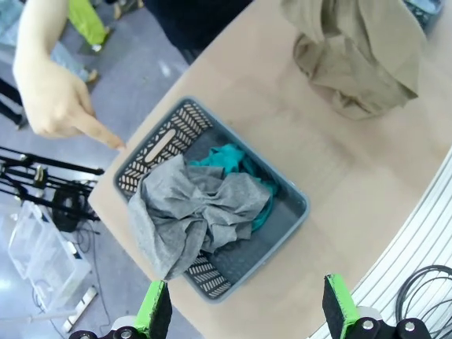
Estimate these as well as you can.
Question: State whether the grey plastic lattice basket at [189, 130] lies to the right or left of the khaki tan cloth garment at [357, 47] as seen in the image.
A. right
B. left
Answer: B

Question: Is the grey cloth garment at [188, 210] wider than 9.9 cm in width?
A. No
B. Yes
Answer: B

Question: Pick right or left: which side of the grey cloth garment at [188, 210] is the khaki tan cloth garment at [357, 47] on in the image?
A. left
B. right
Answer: B

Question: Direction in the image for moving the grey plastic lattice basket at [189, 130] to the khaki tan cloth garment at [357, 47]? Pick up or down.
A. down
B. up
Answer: B

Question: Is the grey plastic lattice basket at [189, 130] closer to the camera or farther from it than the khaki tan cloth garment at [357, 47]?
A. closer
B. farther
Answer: B

